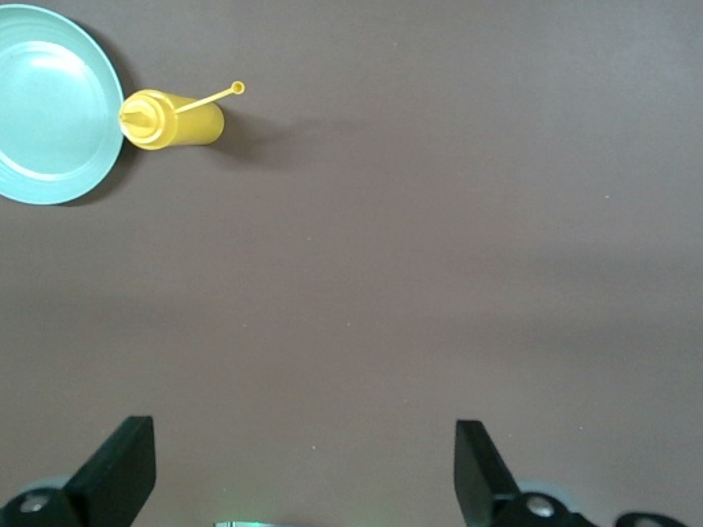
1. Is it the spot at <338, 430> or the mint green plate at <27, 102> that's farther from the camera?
the spot at <338, 430>
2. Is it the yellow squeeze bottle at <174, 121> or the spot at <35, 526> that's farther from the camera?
the yellow squeeze bottle at <174, 121>
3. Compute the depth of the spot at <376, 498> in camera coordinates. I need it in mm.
approximately 665 mm
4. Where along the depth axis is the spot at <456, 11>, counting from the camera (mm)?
approximately 504 mm
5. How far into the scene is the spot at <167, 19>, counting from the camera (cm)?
approximately 50.9 cm
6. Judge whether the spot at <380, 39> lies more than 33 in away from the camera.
no
